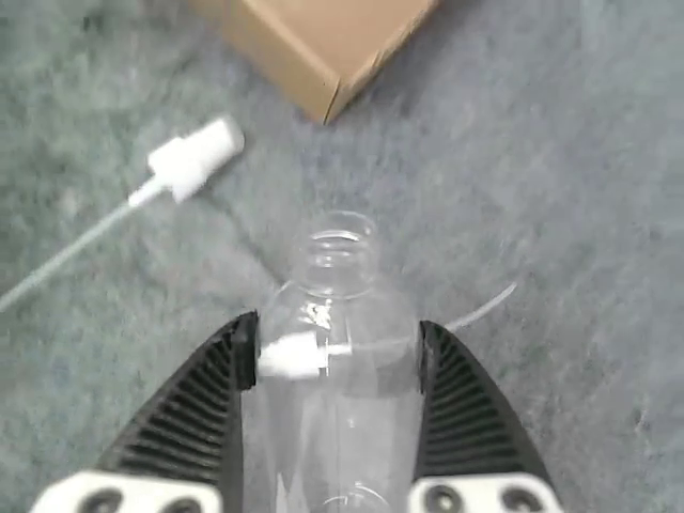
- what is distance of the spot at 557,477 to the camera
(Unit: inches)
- 10.2 inches.
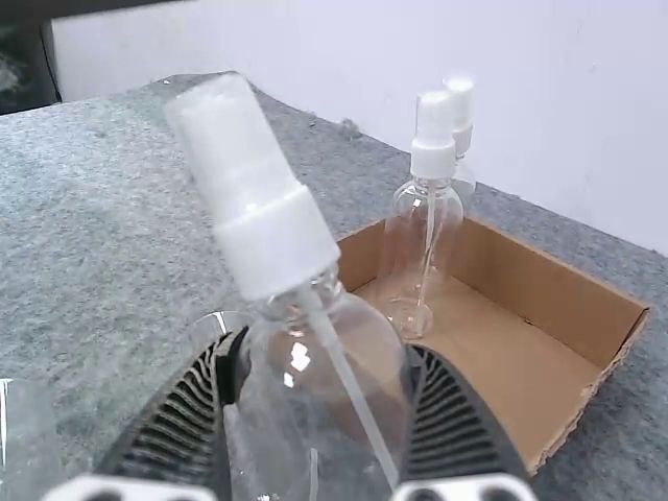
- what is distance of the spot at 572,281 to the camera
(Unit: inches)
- 11.2 inches.
